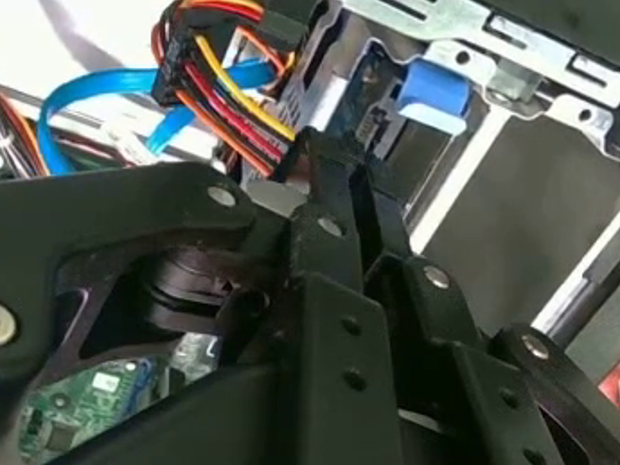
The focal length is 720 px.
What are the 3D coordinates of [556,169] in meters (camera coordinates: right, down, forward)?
(0.083, -0.021, 0.241)

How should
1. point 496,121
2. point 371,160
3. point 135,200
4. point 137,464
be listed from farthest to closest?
point 496,121 → point 371,160 → point 135,200 → point 137,464

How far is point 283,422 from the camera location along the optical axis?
0.076 metres

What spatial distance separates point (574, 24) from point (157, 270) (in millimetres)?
100

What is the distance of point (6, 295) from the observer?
72mm

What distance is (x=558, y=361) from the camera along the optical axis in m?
0.120

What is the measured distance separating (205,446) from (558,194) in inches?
7.45

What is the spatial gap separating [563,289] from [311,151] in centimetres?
8.8

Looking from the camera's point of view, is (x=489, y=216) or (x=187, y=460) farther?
(x=489, y=216)

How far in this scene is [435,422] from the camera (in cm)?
9.6

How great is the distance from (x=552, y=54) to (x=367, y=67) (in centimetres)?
4.5

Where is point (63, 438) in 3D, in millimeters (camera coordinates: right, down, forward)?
(-146, 123, 420)

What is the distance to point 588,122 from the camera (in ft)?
0.579

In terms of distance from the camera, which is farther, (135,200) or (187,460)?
(135,200)

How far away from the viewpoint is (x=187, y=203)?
104 millimetres

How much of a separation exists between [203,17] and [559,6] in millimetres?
93

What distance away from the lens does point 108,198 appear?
0.094 m

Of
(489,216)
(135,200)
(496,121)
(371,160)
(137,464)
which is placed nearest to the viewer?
(137,464)

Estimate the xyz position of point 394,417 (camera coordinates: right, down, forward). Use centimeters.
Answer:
(0.9, 2.0, 7.9)

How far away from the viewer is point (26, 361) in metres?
0.067

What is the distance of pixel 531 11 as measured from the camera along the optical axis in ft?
0.475

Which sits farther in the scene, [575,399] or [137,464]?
[575,399]
